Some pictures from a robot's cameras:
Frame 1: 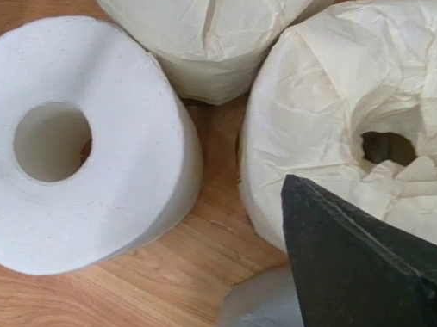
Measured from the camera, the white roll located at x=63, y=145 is 0.26 m away.
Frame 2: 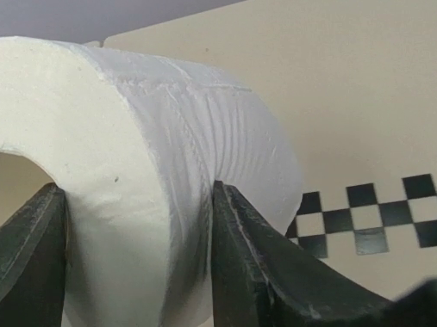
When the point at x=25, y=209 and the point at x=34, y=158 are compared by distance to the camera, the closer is the point at x=25, y=209.
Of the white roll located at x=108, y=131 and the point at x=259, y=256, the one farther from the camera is the white roll located at x=108, y=131.
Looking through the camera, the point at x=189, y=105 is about 0.15 m away.
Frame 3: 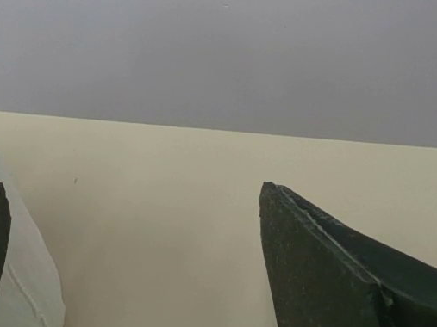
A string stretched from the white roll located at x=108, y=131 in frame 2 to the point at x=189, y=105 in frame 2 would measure 0.03 m.
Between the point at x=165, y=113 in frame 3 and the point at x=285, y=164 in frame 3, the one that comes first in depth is the point at x=285, y=164 in frame 3.
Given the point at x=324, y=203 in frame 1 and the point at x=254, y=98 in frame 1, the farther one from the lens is the point at x=254, y=98 in frame 1.
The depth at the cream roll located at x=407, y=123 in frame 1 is 0.22 m.
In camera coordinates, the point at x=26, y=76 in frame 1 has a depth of 0.23 m.
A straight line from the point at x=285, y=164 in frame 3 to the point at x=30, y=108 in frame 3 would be 0.40 m long.
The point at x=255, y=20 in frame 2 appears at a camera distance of 0.36 m.
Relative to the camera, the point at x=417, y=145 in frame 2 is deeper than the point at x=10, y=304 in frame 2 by 0.20 m.
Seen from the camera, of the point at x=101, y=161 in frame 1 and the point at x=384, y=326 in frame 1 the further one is the point at x=101, y=161 in frame 1.
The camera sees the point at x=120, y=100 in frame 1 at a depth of 0.22 m.
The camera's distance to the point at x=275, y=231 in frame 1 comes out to 0.22 m.
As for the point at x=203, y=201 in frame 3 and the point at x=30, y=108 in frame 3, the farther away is the point at x=30, y=108 in frame 3.
